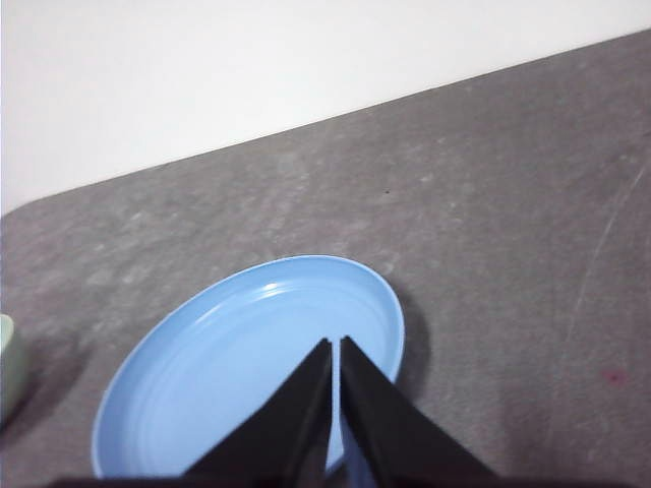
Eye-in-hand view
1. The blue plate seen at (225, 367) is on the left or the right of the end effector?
left
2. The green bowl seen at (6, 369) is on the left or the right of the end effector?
left
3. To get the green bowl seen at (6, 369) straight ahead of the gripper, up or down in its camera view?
down
